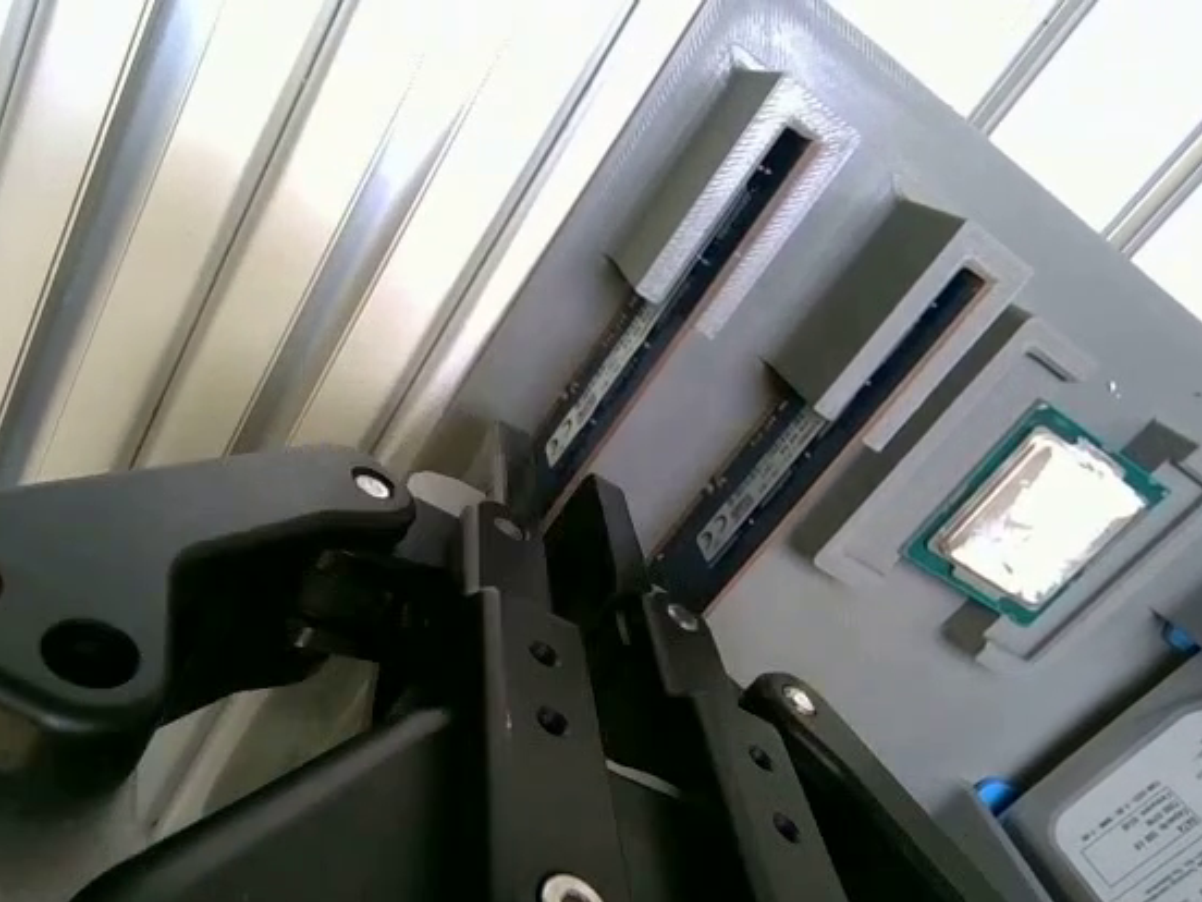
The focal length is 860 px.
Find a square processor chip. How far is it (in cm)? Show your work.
Location: (1050, 495)
Opposite edges: (962, 588), (1103, 448)
Size in pixels = √((1103 − 962)² + (588 − 448)²) = 199 px
True size ≈ 3.6 cm
Depth = focal length × true size / size in pixels = 860 × 3.6 / 199 = 15.6 cm
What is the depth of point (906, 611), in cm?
18.7
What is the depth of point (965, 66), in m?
0.141
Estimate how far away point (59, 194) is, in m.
0.144
